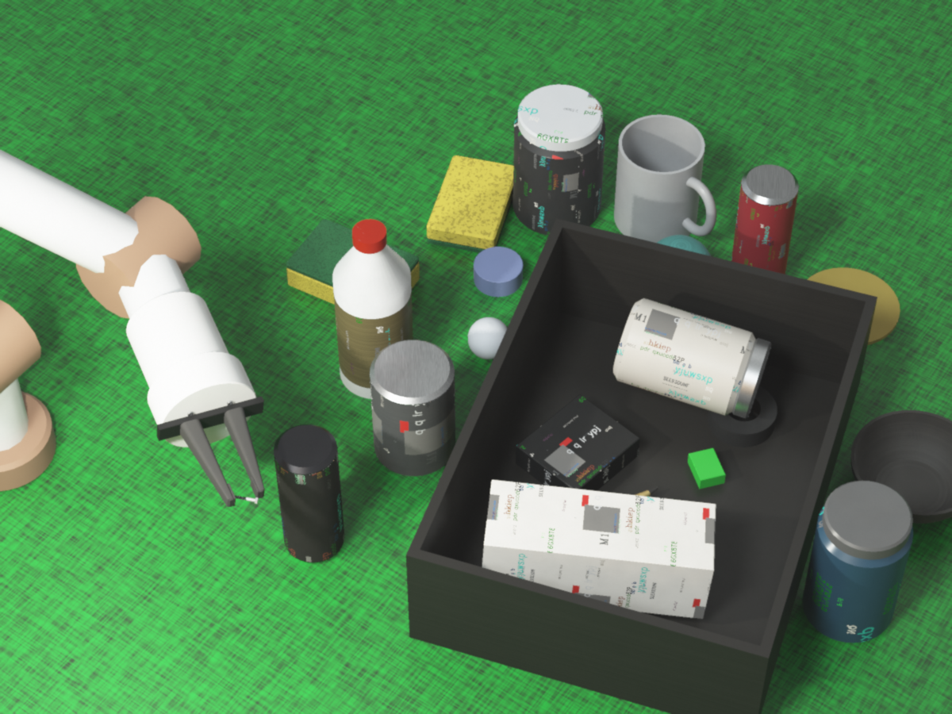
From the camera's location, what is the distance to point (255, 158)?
2.204m

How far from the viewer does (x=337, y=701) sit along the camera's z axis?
1.784 m

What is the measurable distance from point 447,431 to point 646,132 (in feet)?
1.318

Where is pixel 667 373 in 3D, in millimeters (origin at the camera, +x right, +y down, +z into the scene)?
(170, 14, 1910)

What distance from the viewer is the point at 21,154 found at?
7.246 feet

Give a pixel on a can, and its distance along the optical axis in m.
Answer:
(309, 493), 1.795 m

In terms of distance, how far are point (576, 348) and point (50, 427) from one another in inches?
19.38

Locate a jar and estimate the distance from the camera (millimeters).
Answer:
(691, 358), 1903 millimeters

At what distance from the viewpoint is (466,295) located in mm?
2080

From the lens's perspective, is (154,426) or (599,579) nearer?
(599,579)

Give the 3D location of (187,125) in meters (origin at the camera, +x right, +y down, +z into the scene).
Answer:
(-0.300, -0.240, 2.236)

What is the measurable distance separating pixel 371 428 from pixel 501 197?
299 mm

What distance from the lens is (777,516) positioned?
6.245 ft

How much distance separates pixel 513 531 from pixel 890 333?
481 millimetres

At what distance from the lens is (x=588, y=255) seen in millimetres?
1990

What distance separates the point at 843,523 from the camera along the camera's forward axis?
5.691 ft

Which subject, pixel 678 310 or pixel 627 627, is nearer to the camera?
pixel 627 627

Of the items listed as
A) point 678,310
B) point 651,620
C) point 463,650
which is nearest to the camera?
point 651,620

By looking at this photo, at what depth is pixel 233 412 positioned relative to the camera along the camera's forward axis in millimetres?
1759
